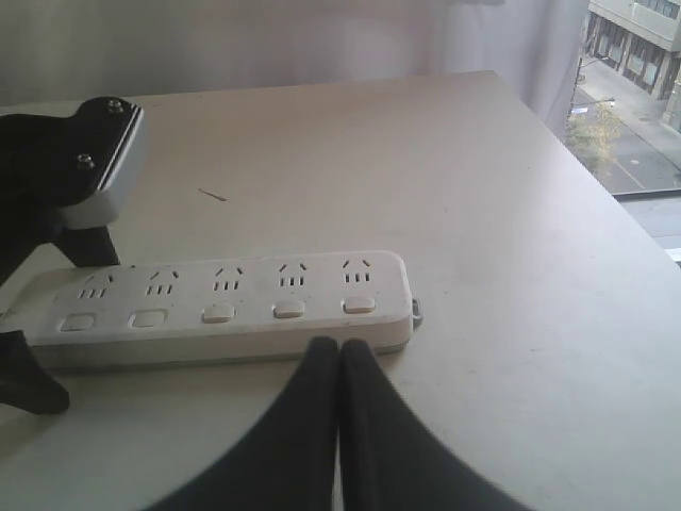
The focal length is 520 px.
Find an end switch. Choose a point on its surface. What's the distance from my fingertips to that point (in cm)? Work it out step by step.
Where the fingertips would meet: pixel (337, 371), depth ≈ 12.0 cm
End switch: pixel (360, 305), depth ≈ 28.9 cm
Ahead = object depth - fingertip depth = 28.9 - 12.0 = 16.9 cm
Right of the fingertips ≈ 1.2 cm
Down from the fingertips ≈ 0.9 cm
Straight-line distance = sqrt(ahead^2 + right^2 + down^2) = sqrt(16.9^2 + 1.2^2 + 0.9^2) = 17.0 cm
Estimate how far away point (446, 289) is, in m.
0.332
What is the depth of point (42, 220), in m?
0.241
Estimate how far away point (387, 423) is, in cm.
8.2
